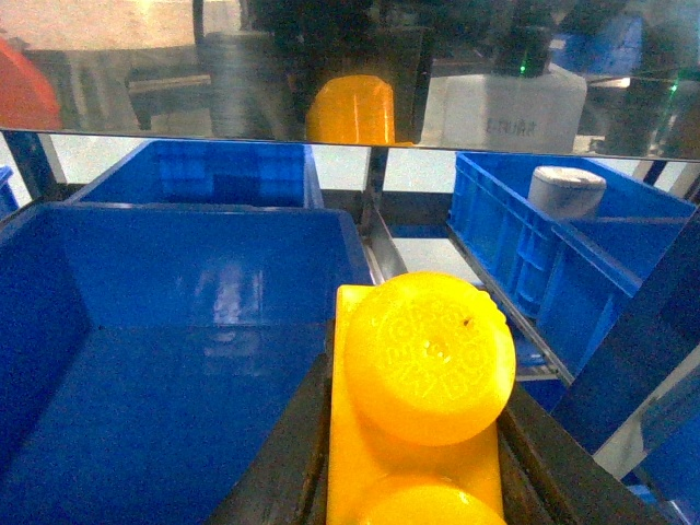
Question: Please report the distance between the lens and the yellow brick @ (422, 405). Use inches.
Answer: 2.6 in or so.

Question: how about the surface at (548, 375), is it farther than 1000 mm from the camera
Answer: no

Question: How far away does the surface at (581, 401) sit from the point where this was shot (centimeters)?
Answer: 25.0 cm, roughly.

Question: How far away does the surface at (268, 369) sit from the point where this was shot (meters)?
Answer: 0.536 m from the camera.

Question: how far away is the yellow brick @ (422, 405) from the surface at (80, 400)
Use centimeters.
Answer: Around 52.5 cm.

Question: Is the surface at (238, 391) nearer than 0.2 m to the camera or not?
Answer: no

